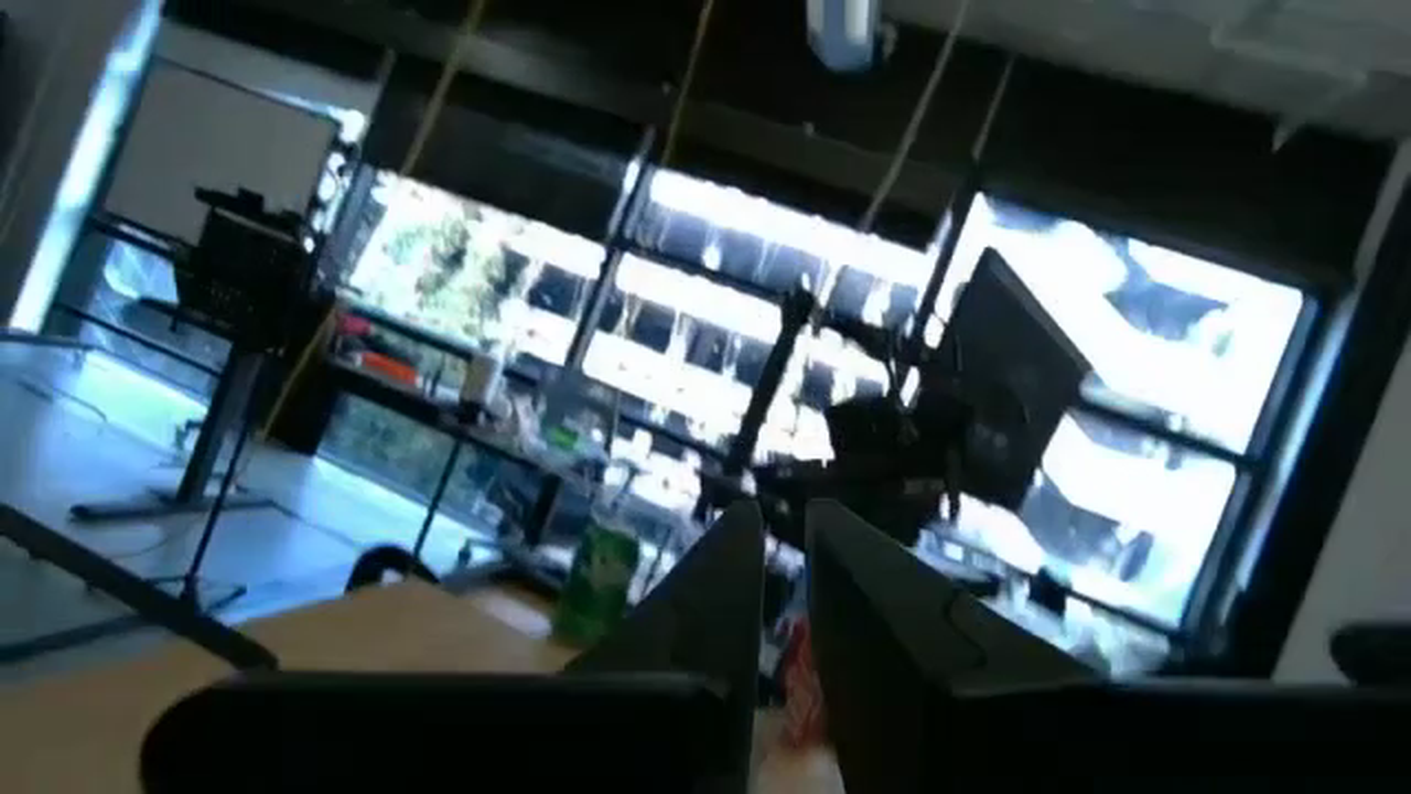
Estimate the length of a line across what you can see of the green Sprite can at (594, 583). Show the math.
Actual size ≈ 6.0 cm
Opposite edges: (570, 574), (626, 595)
Size in pixels = √((626 − 570)² + (595 − 574)²) = 60 px
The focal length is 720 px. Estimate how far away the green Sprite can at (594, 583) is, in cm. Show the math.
Distance from the camera = focal length × actual size / size in pixels = 720 × 6.0 / 60 = 72.0 cm
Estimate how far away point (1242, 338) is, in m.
2.95
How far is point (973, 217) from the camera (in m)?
3.10
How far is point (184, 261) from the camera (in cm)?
244.4
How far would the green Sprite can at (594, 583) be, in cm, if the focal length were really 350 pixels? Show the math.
Distance from the camera = focal length × actual size / size in pixels = 350 × 6.0 / 60 = 35.0 cm
